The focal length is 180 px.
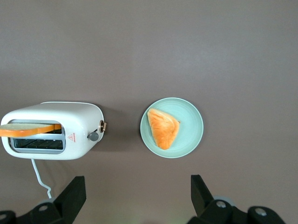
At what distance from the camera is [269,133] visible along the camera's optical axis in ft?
1.892

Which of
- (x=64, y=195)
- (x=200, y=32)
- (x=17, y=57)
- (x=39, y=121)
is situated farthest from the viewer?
(x=17, y=57)

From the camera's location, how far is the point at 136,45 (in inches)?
21.50

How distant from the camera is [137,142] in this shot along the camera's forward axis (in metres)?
0.603

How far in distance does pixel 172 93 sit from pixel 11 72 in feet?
1.733

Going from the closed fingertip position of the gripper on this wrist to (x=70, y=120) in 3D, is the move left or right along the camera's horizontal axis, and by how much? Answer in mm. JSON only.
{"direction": "left", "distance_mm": 185}

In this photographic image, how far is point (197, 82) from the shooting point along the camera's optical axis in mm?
558

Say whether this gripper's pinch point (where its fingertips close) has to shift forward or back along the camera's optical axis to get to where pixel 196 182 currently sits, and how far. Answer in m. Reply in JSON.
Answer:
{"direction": "back", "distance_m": 0.031}

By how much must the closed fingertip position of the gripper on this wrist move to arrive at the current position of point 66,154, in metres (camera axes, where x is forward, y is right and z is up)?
(0.295, -0.203, -0.052)

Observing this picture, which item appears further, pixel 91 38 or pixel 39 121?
pixel 91 38

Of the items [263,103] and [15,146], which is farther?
[263,103]

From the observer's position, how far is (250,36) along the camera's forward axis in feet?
1.728

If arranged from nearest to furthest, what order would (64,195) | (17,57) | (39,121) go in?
(64,195)
(39,121)
(17,57)

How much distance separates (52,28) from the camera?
549 millimetres

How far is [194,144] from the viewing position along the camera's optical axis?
0.578 m

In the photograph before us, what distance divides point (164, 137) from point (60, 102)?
0.350m

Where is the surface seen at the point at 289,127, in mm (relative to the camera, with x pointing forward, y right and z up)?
(570, 444, -49)

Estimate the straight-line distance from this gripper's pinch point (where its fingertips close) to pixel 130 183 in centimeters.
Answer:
52.1

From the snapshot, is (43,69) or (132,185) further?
(132,185)

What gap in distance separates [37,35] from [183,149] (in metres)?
0.586

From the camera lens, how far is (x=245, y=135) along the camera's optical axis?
58.1cm

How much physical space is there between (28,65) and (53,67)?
0.276 feet

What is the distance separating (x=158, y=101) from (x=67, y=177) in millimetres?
426

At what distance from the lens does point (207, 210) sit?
91 mm

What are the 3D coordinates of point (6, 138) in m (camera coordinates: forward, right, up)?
(0.451, -0.366, -0.067)

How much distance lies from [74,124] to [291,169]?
2.281ft

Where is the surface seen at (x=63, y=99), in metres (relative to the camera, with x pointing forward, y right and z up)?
(0.588, -0.290, 0.044)
